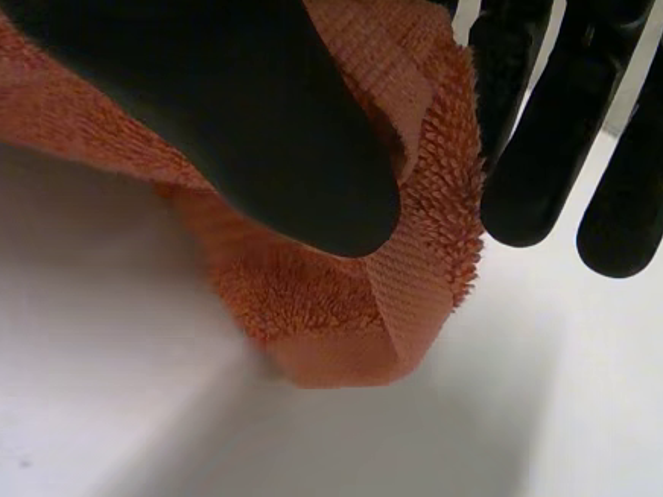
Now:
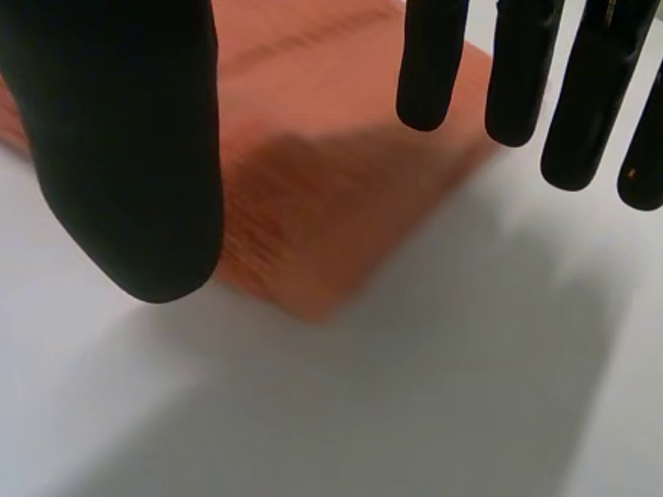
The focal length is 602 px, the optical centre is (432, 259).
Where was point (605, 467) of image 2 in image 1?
out of view
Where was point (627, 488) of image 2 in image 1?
out of view
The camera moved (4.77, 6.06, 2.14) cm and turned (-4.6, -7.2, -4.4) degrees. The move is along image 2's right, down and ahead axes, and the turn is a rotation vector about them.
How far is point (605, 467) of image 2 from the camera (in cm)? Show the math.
Same point in image 1: out of view, so can't triangulate
Depth ≈ 15.1 cm
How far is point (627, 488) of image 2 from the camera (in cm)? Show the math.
Same point in image 1: out of view, so can't triangulate
Depth ≈ 14.9 cm
